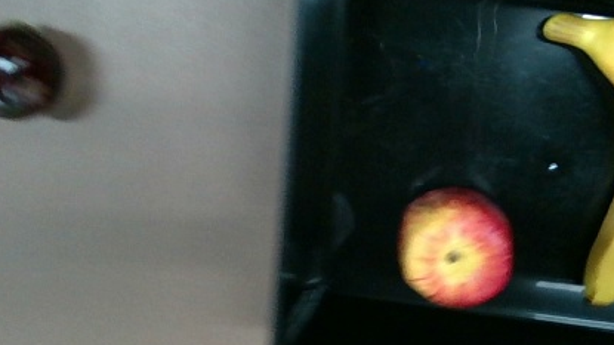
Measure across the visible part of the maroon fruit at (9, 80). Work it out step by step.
Real size ~ 5.8 cm
Endpoints: (9, 25), (9, 119)
Apparent size = 119 - 25 = 94 px
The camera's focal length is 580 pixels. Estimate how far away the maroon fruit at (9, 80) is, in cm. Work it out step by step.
Depth = focal length * real size / apparent size = 580 * 5.8 / 94 = 35.8 cm
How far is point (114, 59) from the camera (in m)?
0.39
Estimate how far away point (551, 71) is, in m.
0.37
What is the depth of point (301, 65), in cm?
29.0
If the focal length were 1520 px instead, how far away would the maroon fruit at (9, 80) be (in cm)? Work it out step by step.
Depth = focal length * real size / apparent size = 1520 * 5.8 / 94 = 93.8 cm
